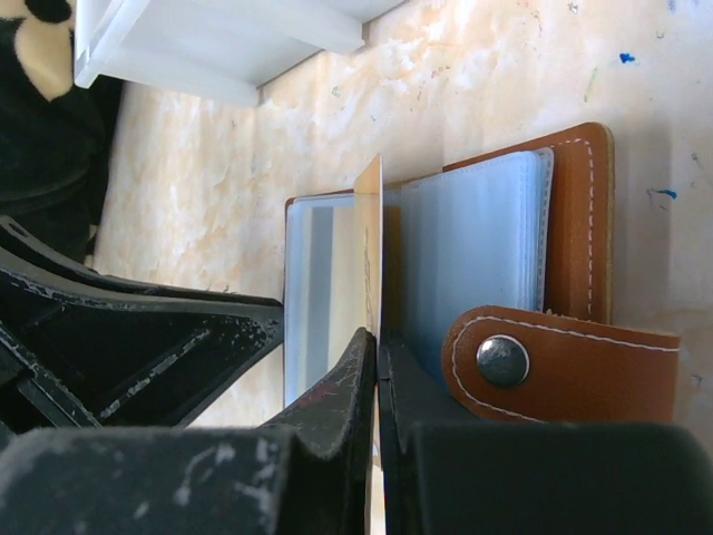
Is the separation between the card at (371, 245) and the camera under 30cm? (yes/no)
Yes.
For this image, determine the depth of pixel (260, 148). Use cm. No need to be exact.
26
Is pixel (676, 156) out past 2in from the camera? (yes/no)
Yes.
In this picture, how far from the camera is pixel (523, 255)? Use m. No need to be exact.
0.11
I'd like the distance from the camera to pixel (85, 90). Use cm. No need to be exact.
47
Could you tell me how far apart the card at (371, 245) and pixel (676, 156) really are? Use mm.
91
